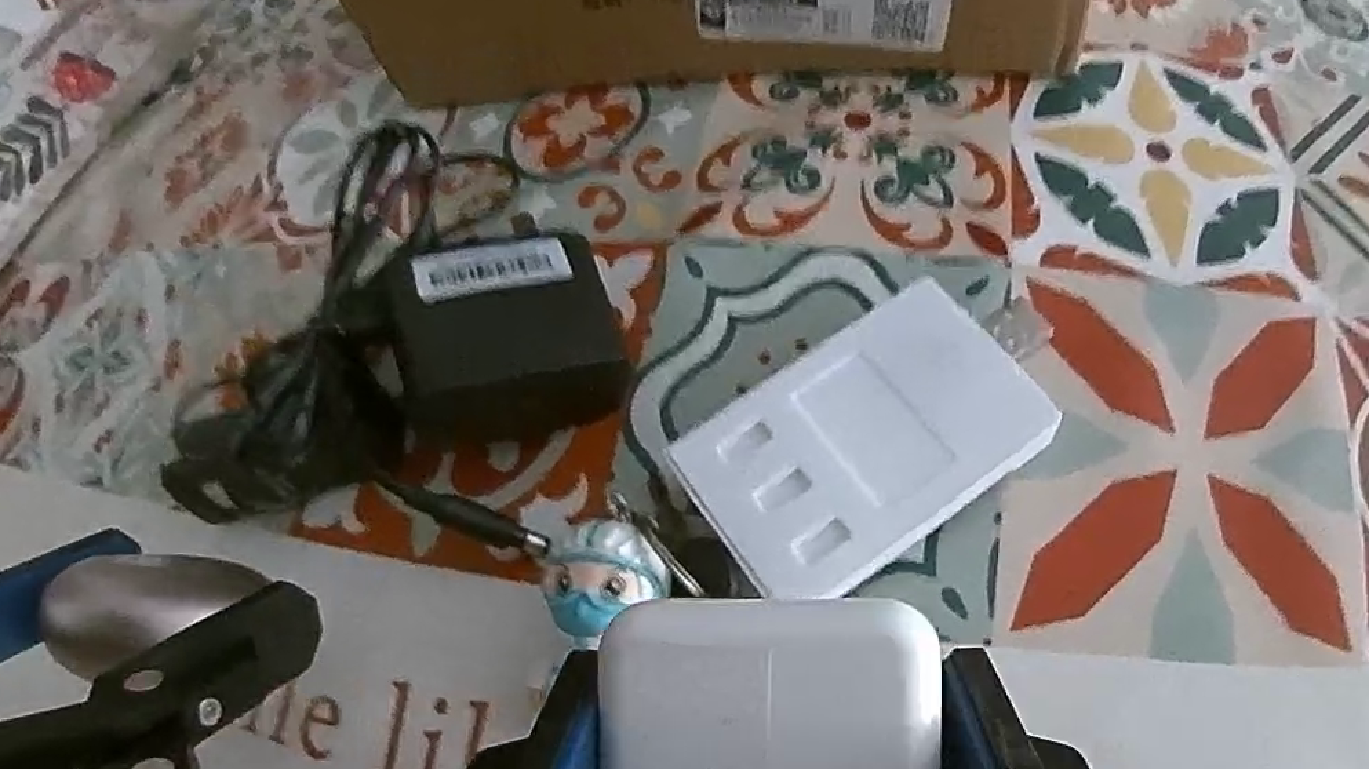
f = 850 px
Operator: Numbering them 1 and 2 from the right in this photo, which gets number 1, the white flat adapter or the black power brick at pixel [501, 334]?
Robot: The white flat adapter
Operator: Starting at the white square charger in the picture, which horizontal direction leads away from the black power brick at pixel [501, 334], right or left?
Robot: Right
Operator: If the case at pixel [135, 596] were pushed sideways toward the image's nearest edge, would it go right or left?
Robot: Left
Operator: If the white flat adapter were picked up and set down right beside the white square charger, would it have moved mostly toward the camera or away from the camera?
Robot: Toward the camera
